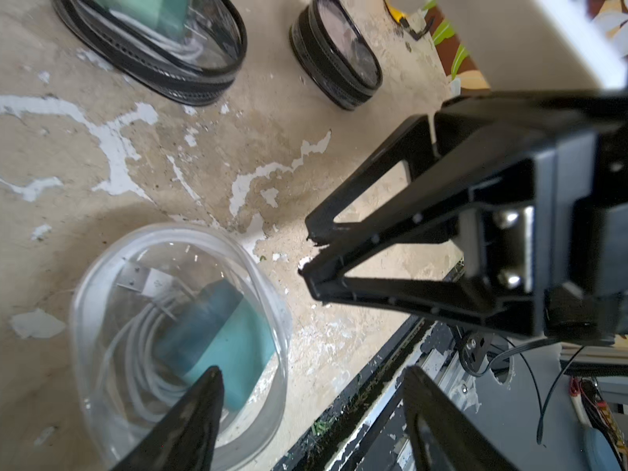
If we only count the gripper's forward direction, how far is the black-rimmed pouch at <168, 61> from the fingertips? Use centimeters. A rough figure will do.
Looks like 11 cm.
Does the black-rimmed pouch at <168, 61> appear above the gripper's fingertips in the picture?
Yes.
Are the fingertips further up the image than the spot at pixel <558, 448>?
Yes.
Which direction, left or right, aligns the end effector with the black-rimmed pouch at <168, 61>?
Left, judging by the image.
